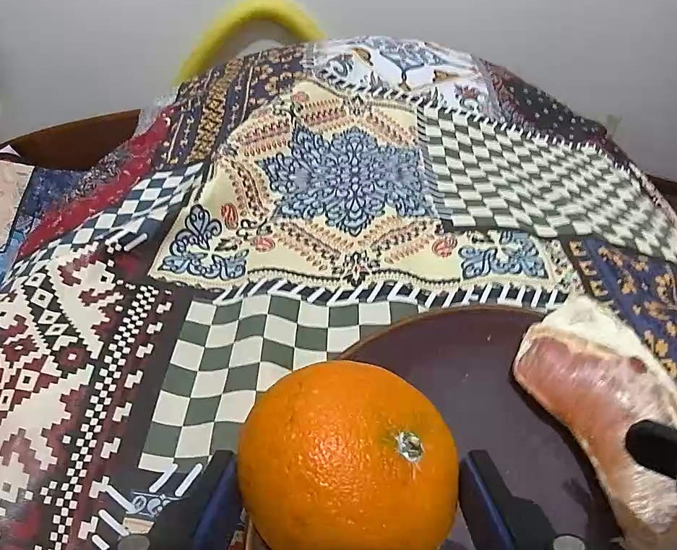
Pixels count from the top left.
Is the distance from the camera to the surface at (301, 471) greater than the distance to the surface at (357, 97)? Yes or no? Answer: No.
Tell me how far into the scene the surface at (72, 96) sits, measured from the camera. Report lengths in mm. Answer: About 1116 mm.
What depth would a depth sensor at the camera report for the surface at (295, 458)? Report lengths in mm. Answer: About 93 mm.
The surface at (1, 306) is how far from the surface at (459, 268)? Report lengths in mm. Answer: About 241 mm.
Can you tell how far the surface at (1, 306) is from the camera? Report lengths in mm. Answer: About 172 mm.
